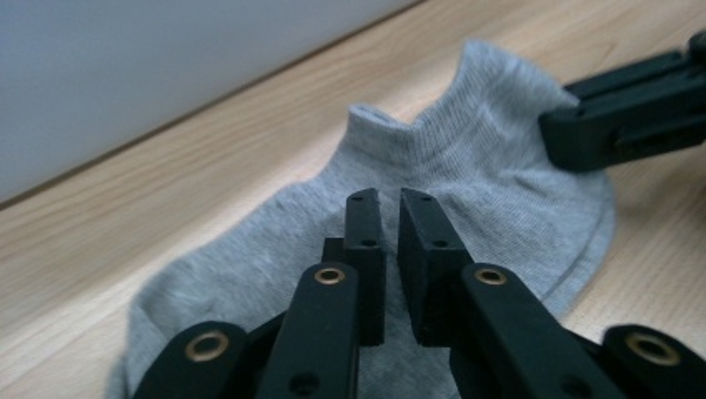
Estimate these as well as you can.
Q1. What's the distance to the sock at (465, 167) from the camera position?
(A) 10.7 cm (B) 23.0 cm
A1. A

Q2. Tell me how far into the scene the point at (305, 120) sits, measured from the camera.
(A) 3.9 cm (B) 2.0 cm (C) 7.6 cm (D) 14.7 cm
A2. D

Q3. please estimate depth for the point at (44, 286)
(A) 10.7 cm (B) 3.4 cm (C) 5.0 cm (D) 7.3 cm
A3. A

